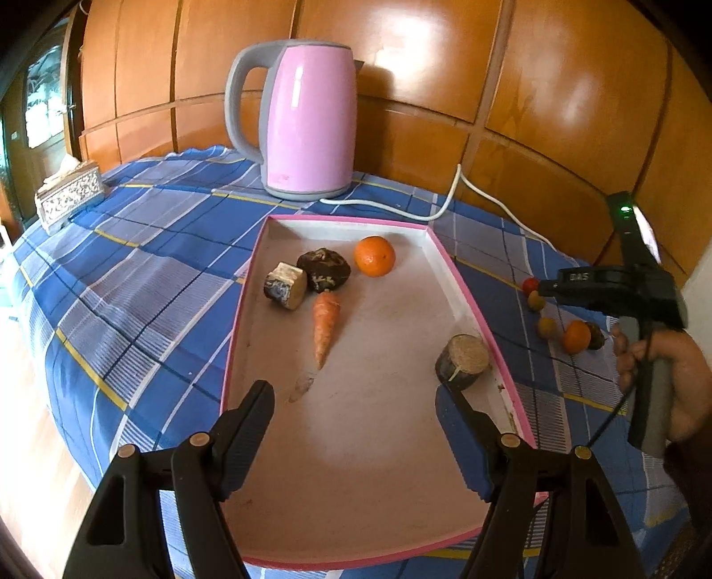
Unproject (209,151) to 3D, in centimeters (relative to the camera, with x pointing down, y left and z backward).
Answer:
(-39.7, 36.0, -53.1)

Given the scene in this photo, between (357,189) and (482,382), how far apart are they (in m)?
0.348

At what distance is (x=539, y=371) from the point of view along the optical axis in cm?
22.2

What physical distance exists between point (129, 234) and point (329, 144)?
31.3cm

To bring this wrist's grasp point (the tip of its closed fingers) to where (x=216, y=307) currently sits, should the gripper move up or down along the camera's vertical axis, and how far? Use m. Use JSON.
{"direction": "up", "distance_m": 0.037}

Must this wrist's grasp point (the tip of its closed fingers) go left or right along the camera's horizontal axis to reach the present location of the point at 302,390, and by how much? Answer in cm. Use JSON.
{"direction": "left", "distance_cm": 3.3}

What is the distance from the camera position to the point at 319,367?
187 mm

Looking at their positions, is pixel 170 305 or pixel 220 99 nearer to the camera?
pixel 170 305

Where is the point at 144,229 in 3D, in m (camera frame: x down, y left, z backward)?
(-0.115, 0.297, -0.292)

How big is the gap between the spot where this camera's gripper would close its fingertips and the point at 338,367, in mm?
61

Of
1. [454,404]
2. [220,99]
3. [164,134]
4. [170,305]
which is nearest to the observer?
[454,404]

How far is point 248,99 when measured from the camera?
0.439m

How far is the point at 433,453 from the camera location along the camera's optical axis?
15.4cm

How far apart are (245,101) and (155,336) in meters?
0.560

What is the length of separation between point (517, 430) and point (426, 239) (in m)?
0.220

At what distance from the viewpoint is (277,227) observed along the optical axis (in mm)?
278

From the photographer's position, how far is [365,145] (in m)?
0.463

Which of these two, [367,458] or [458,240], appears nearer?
[367,458]

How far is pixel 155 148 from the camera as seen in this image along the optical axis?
0.564 meters

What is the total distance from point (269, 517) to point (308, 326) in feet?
0.464

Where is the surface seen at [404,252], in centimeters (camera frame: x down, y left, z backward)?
(-6.6, -5.8, -30.2)

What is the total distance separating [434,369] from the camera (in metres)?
0.199

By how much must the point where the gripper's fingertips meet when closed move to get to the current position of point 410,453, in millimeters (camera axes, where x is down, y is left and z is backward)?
(55, -36, -23)

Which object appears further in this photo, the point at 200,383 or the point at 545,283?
the point at 545,283

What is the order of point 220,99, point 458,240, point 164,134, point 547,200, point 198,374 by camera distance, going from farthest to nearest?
point 164,134 → point 220,99 → point 547,200 → point 458,240 → point 198,374

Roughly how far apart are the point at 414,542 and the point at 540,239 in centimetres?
51.0

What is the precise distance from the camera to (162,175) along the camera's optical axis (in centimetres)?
43.8
